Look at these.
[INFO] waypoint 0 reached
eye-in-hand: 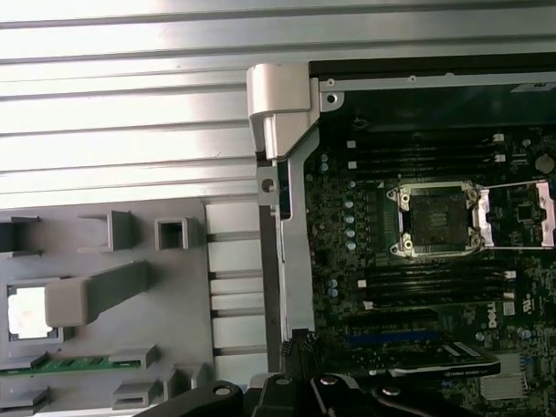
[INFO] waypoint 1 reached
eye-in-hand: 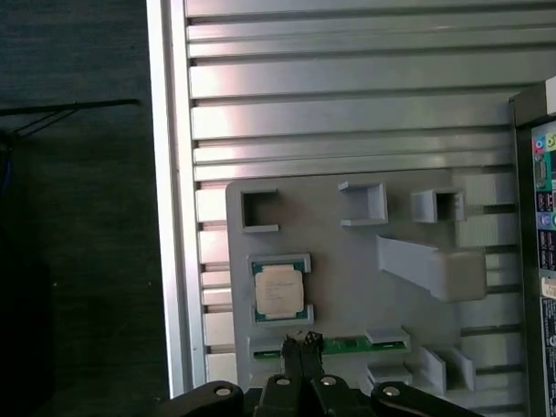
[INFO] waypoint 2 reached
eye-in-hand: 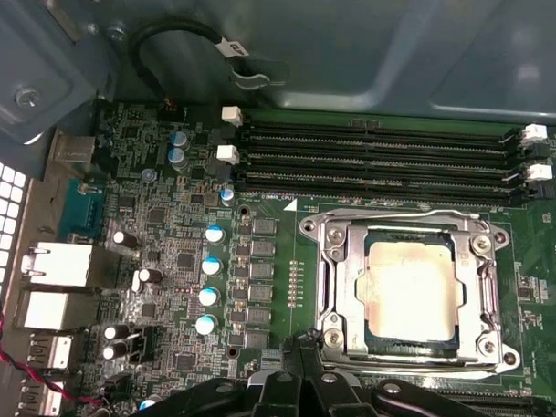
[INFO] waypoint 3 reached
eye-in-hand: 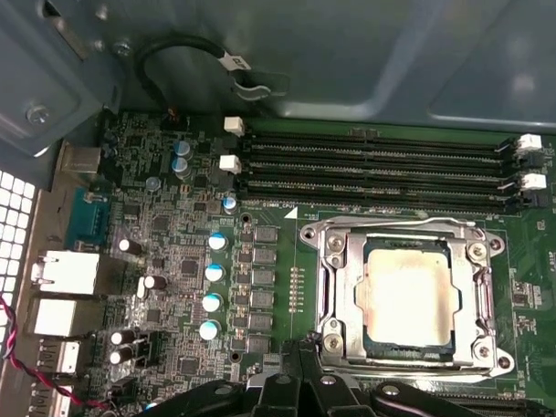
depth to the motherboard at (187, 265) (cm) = 17.8
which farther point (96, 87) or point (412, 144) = point (412, 144)
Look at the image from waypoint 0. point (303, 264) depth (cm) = 21.0
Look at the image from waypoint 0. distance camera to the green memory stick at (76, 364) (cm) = 34.9
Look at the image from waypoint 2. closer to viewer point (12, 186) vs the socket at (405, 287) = point (12, 186)
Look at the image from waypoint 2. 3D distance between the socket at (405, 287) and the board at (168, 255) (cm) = 11.3
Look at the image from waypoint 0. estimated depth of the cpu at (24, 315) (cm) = 35.0
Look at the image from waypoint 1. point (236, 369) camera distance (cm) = 34.5
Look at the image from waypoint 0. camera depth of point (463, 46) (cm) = 39.4
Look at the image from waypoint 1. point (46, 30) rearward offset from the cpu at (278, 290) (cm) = 86.8
